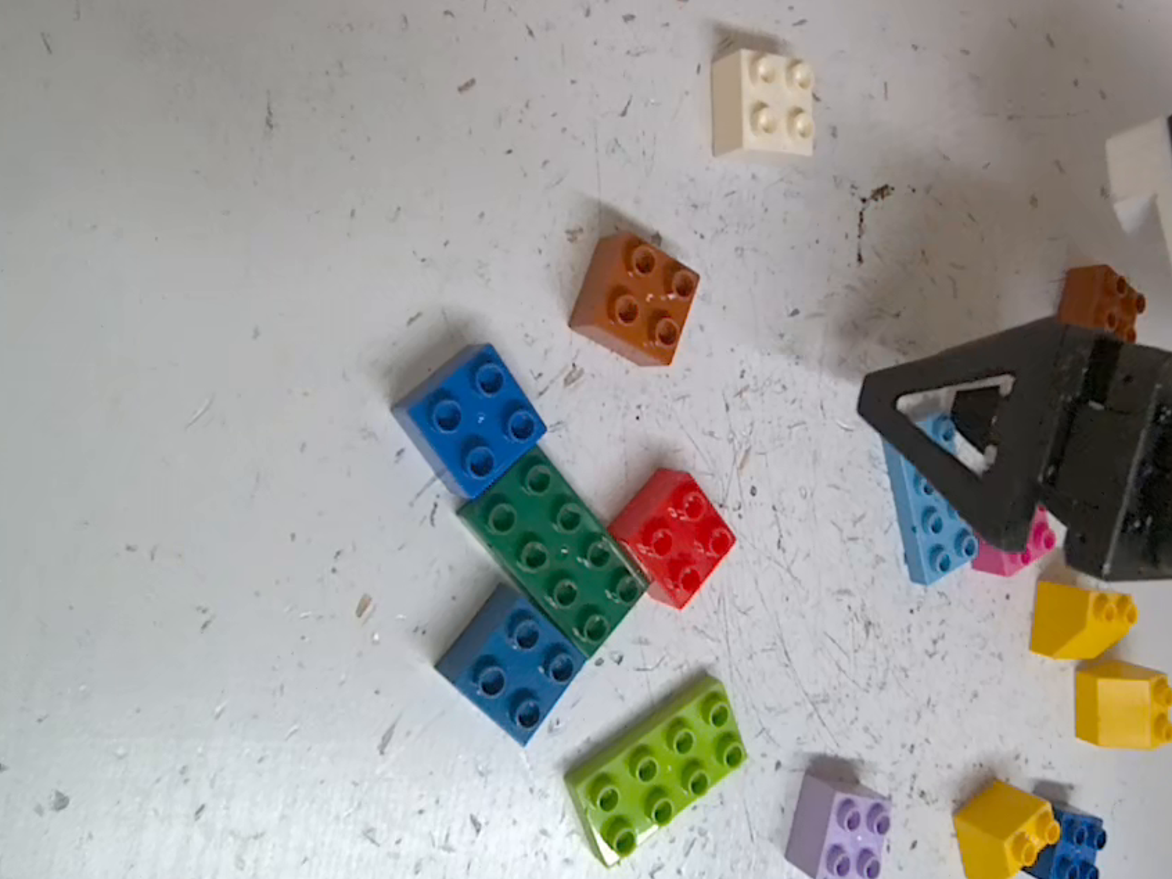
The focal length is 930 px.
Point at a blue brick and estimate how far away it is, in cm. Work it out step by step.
Pixel: (473, 418)
Opposite edges: (435, 371), (510, 467)
Apparent span = sqrt((510 - 435)^2 + (467 - 371)^2) = 122 px
Real span ≈ 3.4 cm
Distance from the camera = focal length * real span / apparent span = 930 * 3.4 / 122 = 25.9 cm
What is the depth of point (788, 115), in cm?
32.8
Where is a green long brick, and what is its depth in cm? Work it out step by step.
Pixel: (538, 528)
Opposite edges: (497, 480), (617, 623)
Apparent span = sqrt((617 - 497)^2 + (623 - 480)^2) = 187 px
Real span ≈ 5.9 cm
Distance from the camera = focal length * real span / apparent span = 930 * 5.9 / 187 = 29.3 cm
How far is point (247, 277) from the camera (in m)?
0.255
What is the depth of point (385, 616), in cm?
27.8
